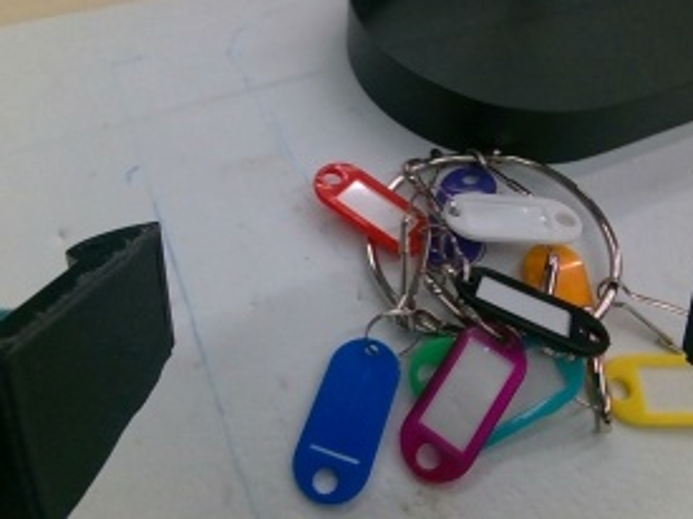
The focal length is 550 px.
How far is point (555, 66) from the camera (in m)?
0.265
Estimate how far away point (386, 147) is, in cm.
22.8
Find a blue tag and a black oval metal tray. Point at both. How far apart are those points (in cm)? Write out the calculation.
Blue tag: at (338, 447), depth ≈ 15.2 cm
Black oval metal tray: at (560, 34), depth ≈ 28.1 cm
Difference in the image plane ≈ 19.1 cm
Depth difference = 28.1 - 15.2 = 12.9 cm
Distance = √(difference in the image plane² + depth difference²) = √(19.1² + 12.9²) = 23.0 cm
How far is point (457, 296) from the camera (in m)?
0.172
